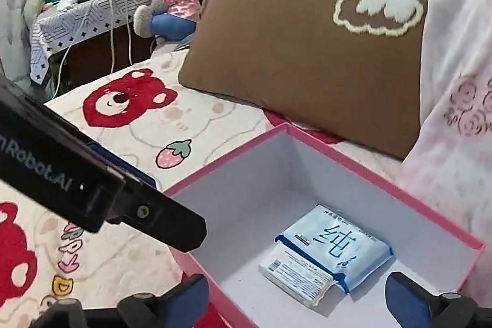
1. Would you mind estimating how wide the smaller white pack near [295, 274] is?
4.4 cm
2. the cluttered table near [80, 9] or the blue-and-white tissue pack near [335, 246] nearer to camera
the blue-and-white tissue pack
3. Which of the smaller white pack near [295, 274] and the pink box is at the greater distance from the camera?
the smaller white pack
